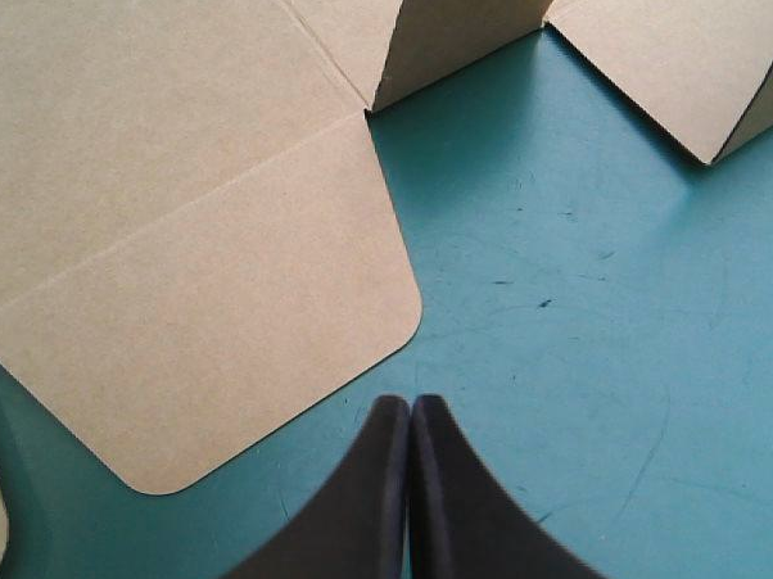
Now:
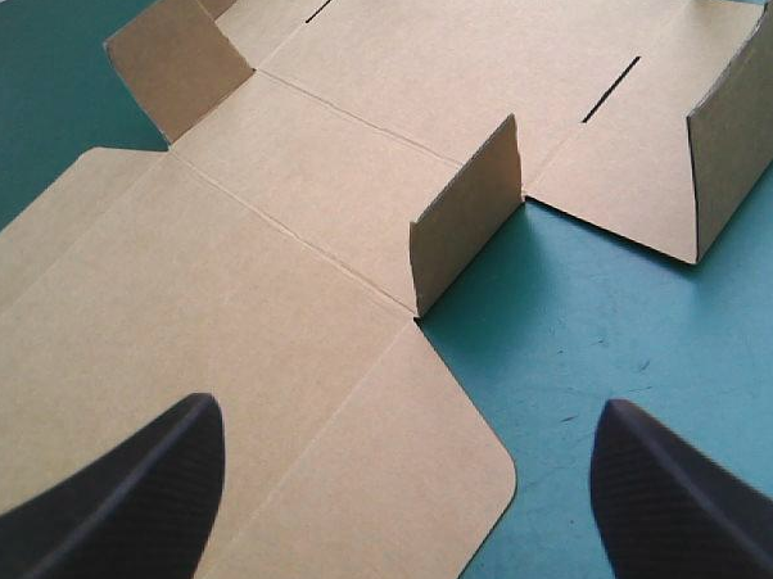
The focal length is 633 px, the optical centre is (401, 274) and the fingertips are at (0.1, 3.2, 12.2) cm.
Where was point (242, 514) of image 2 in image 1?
[70, 254]
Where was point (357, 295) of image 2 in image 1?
[304, 58]
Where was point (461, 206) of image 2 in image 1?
out of view
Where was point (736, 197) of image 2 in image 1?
out of view
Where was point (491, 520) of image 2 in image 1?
[373, 358]
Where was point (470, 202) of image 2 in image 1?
out of view
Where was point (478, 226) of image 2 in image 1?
[486, 26]
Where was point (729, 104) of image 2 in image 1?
out of view
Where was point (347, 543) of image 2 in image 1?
[192, 329]
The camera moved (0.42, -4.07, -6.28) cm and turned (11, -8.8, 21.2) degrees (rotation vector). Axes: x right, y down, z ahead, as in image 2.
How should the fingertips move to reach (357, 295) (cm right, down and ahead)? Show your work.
Same point in image 1: (304, 58)
Lens distortion: small
Without the rotation = (304, 58) rotated by (-11, 8.8, -21.2) degrees = (356, 216)
Parallax in y = 216 - 295 = -79 px
Pixels from centre = 216 - 274 = -58 px
Depth = (focal length * move down - pixels from centre * move ahead) / parallax = (633 * (-4.07) - (-58) * (-6.28)) / (-79) = (-2576.31 - 364.24) / (-79) = -2940.55 / (-79) = 37.2 cm
Right of the camera = (x - centre x) * depth / focal length = (357 - 401) * 37.2 / 633 = -2.6 cm
Down from the camera = (y - centre y) * depth / focal length = (295 - 274) * 37.2 / 633 = 1.2 cm
From the fingertips = (right, down, depth) - fingertips = (-2.6, 1.2, 37.2) - (0.1, 3.2, 12.2) = (-2.7, -2.0, 25.0) cm
If I closed now, would that point be between the fingertips? no
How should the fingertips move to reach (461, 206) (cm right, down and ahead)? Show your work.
Same point in image 1: out of view, so can't triangulate
Depth by eye ~ 31.6 cm
Right of the camera = (x - centre x) * depth / focal length = (461 - 401) * 31.6 / 633 = 3.0 cm
Down from the camera = (y - centre y) * depth / focal length = (206 - 274) * 31.6 / 633 = -3.4 cm
From the fingertips = (right, down, depth) - fingertips = (3.0, -3.4, 31.6) - (0.1, 3.2, 12.2) = (2.9, -6.6, 19.4) cm
If I closed now, would that point be between the fingertips? no
